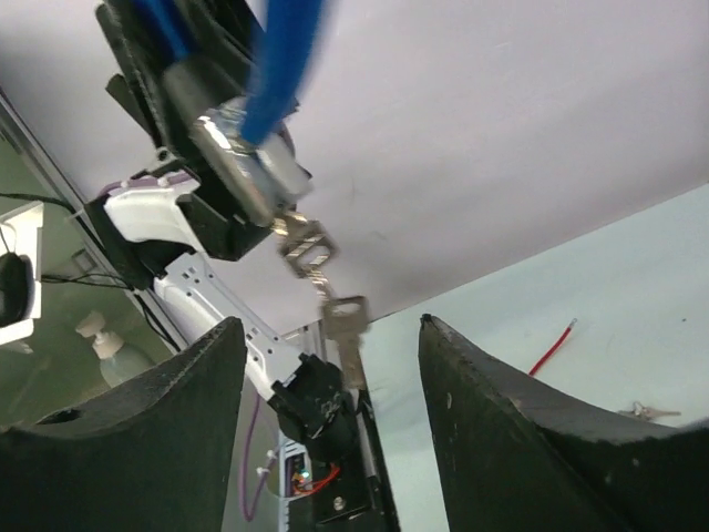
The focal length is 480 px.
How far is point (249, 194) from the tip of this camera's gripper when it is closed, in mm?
51

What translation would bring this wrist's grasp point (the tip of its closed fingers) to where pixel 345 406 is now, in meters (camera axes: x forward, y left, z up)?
(0.468, 0.006, -0.164)

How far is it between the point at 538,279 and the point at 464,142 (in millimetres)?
250

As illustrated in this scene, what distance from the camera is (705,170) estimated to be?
863mm

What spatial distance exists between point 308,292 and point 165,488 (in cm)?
80.9

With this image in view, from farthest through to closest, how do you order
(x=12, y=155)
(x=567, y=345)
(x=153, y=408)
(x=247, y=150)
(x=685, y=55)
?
1. (x=685, y=55)
2. (x=12, y=155)
3. (x=567, y=345)
4. (x=247, y=150)
5. (x=153, y=408)

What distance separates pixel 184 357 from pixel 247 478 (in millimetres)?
620

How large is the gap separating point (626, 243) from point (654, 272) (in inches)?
3.37

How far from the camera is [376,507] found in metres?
0.54

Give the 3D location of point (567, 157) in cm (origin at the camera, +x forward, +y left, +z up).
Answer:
(82.0, -36.0, 18.3)

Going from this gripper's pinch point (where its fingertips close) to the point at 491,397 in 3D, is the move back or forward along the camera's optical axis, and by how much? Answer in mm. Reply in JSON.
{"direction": "back", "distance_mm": 66}

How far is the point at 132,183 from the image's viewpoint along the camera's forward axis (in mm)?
491

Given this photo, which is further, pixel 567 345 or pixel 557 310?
pixel 557 310

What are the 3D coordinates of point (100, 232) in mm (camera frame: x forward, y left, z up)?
(500, 274, 36)

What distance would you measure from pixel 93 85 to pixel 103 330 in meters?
0.40

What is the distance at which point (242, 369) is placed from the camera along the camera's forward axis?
13.6 centimetres

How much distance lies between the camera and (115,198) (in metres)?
0.48

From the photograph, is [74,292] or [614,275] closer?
[614,275]

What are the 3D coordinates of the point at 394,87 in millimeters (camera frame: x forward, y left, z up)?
(730, -61, 272)

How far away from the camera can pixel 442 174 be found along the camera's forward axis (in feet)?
2.64

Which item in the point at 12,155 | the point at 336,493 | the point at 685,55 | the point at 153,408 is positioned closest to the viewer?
the point at 153,408

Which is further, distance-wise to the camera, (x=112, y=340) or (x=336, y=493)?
(x=112, y=340)

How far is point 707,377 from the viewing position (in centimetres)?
52.6

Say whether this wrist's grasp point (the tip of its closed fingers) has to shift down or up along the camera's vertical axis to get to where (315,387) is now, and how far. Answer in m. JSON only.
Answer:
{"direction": "down", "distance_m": 0.124}

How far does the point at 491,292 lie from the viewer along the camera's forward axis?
783mm

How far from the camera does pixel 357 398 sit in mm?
672

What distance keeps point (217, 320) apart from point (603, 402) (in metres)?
0.45
